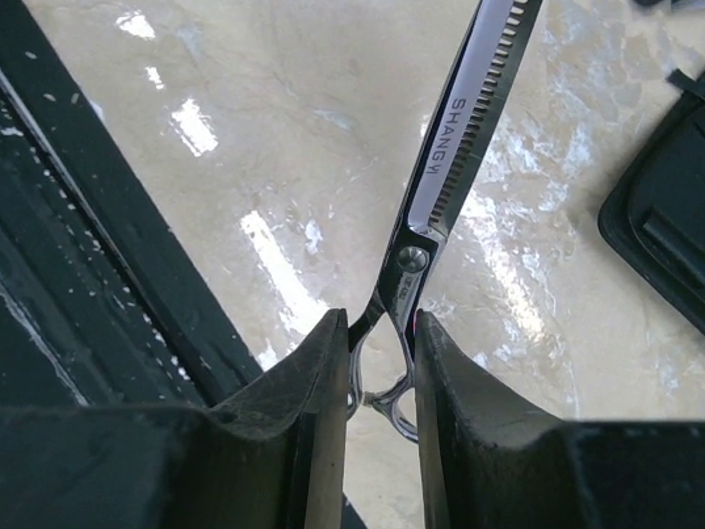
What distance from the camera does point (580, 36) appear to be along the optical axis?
295 mm

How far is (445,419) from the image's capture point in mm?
77

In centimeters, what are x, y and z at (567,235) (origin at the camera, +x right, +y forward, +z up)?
(13.5, 31.5, 1.8)

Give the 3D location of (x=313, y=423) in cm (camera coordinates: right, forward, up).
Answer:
(-0.5, 7.4, -2.2)

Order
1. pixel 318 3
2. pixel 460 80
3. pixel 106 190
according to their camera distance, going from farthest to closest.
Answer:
1. pixel 106 190
2. pixel 318 3
3. pixel 460 80

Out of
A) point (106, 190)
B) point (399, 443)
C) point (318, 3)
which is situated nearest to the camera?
point (318, 3)

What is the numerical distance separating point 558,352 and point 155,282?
0.850ft

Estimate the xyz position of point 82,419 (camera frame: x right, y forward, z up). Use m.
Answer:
(-0.018, 0.035, -0.010)

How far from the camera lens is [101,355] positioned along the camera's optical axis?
32.9cm

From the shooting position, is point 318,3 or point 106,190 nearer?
point 318,3

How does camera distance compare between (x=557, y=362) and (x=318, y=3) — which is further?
(x=557, y=362)

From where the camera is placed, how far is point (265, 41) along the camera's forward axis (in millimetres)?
299

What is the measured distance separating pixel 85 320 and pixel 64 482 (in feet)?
1.075

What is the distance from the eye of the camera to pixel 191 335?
331 millimetres

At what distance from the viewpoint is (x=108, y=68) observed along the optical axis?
0.304m

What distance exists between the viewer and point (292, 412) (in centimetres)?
7.7

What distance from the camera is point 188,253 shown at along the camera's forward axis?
322mm

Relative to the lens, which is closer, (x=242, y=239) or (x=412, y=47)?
(x=412, y=47)

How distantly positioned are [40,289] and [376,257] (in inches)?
8.01

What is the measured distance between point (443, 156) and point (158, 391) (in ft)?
0.906

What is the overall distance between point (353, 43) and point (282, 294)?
0.510 feet

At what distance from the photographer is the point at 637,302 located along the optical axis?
32.2cm

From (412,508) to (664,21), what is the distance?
348 mm
